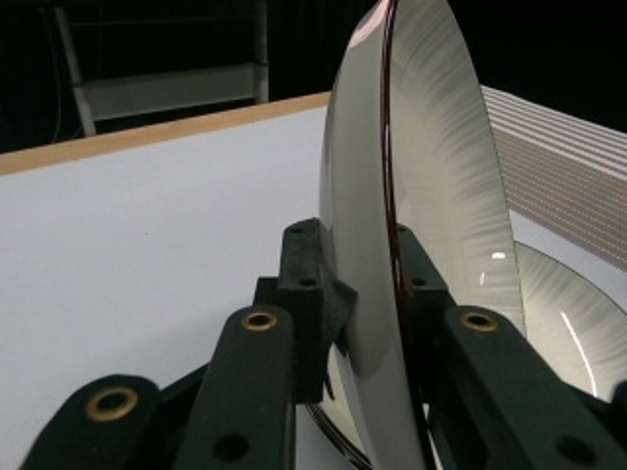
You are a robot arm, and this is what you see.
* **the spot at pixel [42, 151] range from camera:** 43.9 cm
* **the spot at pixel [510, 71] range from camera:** 97.9 cm
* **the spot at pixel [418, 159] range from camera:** 19.6 cm
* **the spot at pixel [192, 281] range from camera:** 28.4 cm
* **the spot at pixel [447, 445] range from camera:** 7.3 cm
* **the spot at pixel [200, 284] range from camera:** 28.1 cm
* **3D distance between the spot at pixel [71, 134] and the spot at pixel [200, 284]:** 161.4 cm
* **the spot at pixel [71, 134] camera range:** 158.9 cm
